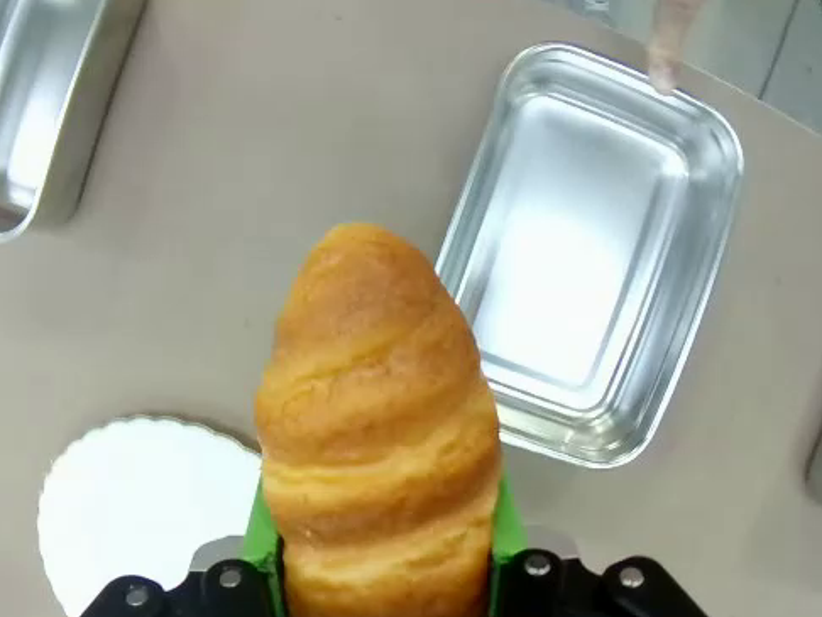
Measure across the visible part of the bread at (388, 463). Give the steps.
Actual size ≈ 4.6 cm
Edges: (262, 474), (500, 454)
Size in pixels = √((500 - 262)² + (474 - 454)²) = 239 px
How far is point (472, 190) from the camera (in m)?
0.271
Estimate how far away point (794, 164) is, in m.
0.286
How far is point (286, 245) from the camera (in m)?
0.338
